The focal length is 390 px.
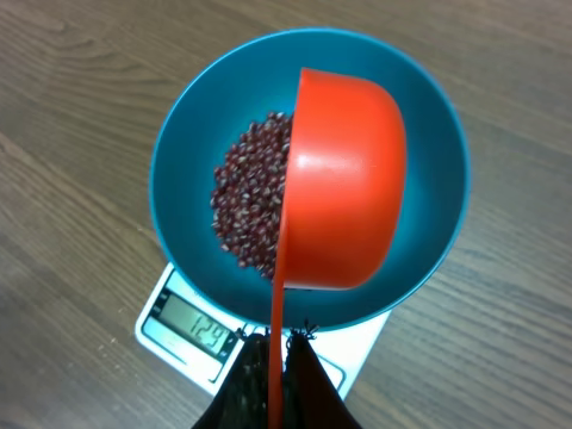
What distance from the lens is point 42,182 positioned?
1.115 feet

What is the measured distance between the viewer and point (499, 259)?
0.273 metres

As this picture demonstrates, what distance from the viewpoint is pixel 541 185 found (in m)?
0.281

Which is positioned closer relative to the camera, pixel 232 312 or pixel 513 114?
pixel 232 312

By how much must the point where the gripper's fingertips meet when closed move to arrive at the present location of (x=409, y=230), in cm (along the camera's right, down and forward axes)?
(7.6, -2.4, 14.3)

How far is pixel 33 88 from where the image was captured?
36.7 cm

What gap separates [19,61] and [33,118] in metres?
0.070

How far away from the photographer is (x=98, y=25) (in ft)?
1.230

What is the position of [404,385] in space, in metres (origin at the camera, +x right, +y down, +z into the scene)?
(0.081, 0.116, 0.262)

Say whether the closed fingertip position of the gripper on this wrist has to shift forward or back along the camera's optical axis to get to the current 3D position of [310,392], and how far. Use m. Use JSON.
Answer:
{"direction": "back", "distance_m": 0.031}

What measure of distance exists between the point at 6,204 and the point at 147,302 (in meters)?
0.173

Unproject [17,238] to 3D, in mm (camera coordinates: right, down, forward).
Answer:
(-231, 21, 330)

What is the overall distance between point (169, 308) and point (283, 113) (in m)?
0.160

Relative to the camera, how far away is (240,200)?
0.252 metres

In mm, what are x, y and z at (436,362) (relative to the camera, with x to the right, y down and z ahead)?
(103, 101, 262)

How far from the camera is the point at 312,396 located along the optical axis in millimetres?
63

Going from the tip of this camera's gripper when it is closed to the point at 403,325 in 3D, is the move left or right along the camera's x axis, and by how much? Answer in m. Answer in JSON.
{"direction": "right", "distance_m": 0.082}

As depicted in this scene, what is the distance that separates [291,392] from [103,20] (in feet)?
1.378

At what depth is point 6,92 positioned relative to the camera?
0.370 metres

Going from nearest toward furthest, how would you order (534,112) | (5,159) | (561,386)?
(561,386) < (534,112) < (5,159)

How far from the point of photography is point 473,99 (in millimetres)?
304

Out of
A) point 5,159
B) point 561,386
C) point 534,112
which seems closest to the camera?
point 561,386

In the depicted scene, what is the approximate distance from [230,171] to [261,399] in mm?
209

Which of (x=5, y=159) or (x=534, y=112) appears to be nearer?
(x=534, y=112)

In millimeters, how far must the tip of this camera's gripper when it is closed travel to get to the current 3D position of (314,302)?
136

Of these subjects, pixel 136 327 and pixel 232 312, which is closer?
pixel 232 312

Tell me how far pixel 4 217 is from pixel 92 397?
17.6 centimetres
